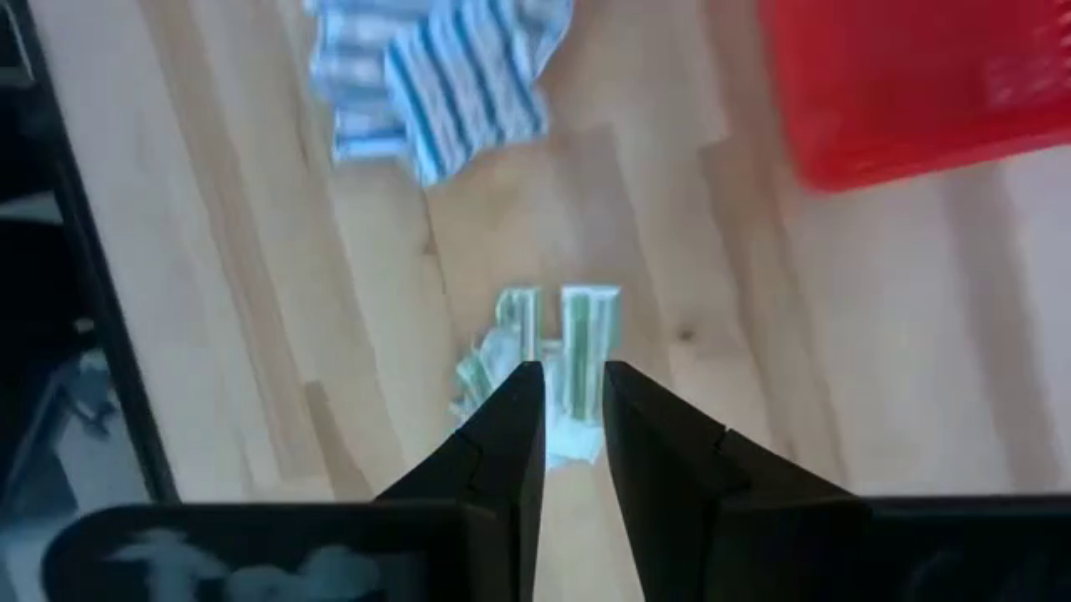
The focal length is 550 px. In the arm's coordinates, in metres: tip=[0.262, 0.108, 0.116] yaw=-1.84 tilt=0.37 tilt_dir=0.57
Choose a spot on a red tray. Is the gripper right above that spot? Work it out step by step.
Red tray: pixel (924, 82)
Spot straight below the gripper: (641, 312)
Gap right in the image ≈ 0.098 m
Gap up in the image ≈ 0.087 m
Image right, in the arm's axes = (cos(yaw), sin(yaw)) = (cos(-1.84), sin(-1.84)) = (-0.266, -0.964)
Image up, in the arm's axes = (-sin(yaw), cos(yaw)) = (0.964, -0.266)
Move = gap right × image right + gap up × image up = 0.098 × (-0.266, -0.964) + 0.087 × (0.964, -0.266) = (0.058, -0.118) m
Goal = tip + move = (0.262, 0.108) + (0.058, -0.118) = (0.320, -0.010) m
Distance to move = √(0.058² + (-0.118)²) = 0.131 m
Lined up (within 0.02 m)? 0.131 ≥ 0.02, so no
